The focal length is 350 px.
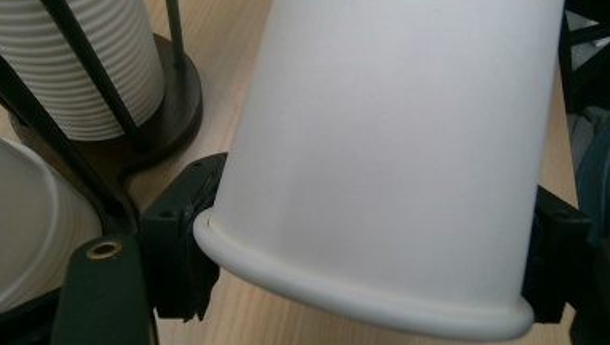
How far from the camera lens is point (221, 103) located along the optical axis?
0.23 meters

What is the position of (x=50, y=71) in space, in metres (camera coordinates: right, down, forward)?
(-0.108, -0.043, 0.147)

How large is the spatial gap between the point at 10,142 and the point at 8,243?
46mm

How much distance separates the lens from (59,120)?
179 mm

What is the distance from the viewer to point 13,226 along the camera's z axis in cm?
11.2

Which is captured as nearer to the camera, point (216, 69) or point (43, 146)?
point (43, 146)

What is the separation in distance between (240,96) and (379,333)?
172 millimetres

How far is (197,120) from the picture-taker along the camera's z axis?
8.80 inches

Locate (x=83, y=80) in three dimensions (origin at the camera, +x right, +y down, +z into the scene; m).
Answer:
(-0.100, -0.041, 0.157)

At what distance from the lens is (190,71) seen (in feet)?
0.75

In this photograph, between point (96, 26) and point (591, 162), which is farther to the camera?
point (591, 162)

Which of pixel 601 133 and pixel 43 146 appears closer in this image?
pixel 43 146

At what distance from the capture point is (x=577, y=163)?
286mm

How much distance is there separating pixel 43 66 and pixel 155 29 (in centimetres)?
12.6

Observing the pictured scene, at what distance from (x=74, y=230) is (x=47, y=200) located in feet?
0.07

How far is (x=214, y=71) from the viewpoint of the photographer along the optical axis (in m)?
0.25

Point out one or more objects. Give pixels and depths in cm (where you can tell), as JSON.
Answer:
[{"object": "cup", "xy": [385, 141]}, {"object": "ribbed stacks", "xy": [122, 47], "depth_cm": 16.0}]

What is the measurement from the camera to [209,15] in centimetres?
26.8
